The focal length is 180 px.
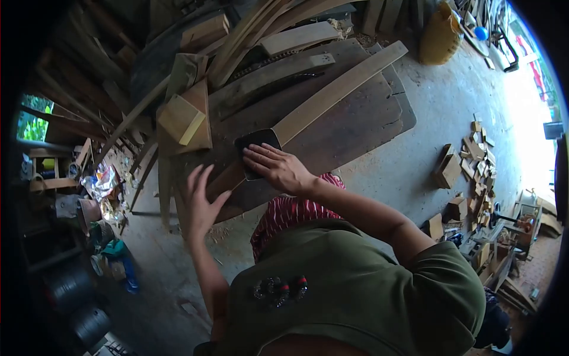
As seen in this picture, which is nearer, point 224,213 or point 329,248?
point 329,248

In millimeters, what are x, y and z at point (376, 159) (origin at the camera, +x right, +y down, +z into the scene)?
(657, -153, 1270)

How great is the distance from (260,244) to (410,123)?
1.846ft

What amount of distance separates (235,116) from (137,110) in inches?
18.75

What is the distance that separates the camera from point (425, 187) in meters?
1.251

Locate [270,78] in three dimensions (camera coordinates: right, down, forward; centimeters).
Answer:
(-5.0, -26.2, 41.7)

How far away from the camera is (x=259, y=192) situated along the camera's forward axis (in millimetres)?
467

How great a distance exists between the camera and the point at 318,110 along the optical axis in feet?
1.349

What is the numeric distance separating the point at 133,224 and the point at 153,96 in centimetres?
161.8

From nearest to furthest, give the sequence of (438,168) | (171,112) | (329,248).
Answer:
(329,248) < (171,112) < (438,168)

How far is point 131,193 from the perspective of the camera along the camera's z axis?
1329 millimetres

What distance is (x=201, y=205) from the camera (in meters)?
0.342

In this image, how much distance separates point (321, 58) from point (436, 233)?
5.501 feet

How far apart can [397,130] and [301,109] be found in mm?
290

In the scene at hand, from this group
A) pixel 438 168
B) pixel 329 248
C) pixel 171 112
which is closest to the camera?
pixel 329 248

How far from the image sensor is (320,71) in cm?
43.7

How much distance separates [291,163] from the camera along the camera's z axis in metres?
0.382

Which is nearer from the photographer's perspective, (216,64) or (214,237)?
(216,64)

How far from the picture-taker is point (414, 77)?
121.1 cm

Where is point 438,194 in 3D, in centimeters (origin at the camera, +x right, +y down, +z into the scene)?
(137.3, 13.6, 126.2)

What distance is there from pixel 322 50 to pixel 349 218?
0.475 meters

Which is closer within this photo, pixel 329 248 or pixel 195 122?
pixel 329 248

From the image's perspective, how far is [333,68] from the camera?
0.441 meters
